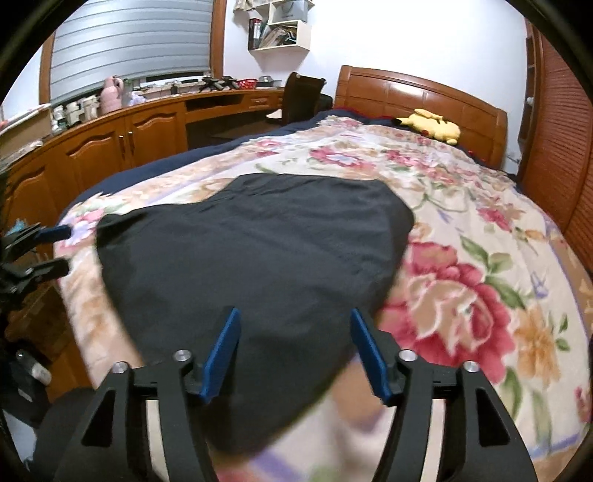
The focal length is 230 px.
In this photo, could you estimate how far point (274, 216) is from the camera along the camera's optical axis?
24.1 cm

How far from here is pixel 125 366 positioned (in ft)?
0.192

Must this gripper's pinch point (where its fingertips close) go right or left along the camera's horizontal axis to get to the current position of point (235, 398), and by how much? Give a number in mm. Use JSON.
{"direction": "left", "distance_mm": 36}

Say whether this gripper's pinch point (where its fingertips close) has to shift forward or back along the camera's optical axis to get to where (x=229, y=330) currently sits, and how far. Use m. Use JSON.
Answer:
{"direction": "back", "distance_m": 0.031}

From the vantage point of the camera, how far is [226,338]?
0.301ft

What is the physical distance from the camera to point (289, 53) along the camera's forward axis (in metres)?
1.542

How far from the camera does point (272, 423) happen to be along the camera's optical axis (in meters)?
0.123

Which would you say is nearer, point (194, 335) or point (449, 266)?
point (194, 335)

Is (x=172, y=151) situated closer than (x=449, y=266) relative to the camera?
No

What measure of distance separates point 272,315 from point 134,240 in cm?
16.5

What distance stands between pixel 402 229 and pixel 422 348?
0.486 ft

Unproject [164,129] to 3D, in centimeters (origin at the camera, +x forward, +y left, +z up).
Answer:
(94.2, 67.8, 63.9)

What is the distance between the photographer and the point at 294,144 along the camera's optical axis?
2.681 feet

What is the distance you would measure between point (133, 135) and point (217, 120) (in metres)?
0.636

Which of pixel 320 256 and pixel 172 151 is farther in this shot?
pixel 172 151

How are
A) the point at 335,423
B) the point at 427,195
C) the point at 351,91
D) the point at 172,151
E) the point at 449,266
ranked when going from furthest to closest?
the point at 351,91, the point at 172,151, the point at 427,195, the point at 449,266, the point at 335,423

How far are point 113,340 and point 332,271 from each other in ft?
0.735

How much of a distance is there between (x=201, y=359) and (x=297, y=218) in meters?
0.189

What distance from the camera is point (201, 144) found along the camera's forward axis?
1273 mm

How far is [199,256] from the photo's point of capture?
183 millimetres

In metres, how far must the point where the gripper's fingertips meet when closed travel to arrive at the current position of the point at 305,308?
0.031

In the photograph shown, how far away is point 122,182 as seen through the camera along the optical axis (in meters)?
0.488

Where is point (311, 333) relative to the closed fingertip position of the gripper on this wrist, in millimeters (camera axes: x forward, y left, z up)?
(21, -11, -19)

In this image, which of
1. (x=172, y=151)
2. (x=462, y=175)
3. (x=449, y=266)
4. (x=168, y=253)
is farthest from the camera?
(x=172, y=151)

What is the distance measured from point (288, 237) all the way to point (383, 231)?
10.4 cm

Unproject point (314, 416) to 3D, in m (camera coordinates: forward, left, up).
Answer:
(0.145, -0.016, -0.127)

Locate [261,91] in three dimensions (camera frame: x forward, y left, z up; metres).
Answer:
(1.415, 0.246, 1.206)
